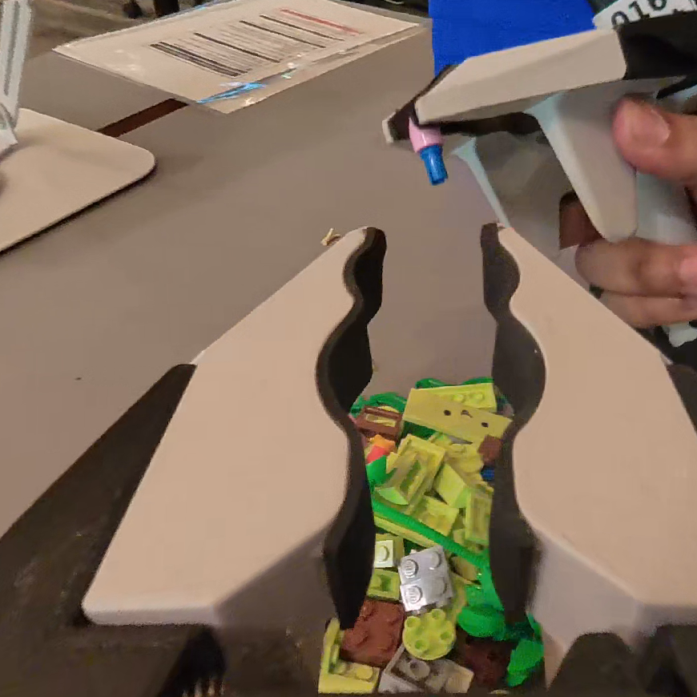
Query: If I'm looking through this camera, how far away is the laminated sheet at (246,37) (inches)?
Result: 24.5 inches
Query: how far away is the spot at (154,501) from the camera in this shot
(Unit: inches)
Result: 3.1 inches
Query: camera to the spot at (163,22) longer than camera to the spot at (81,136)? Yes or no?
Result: yes
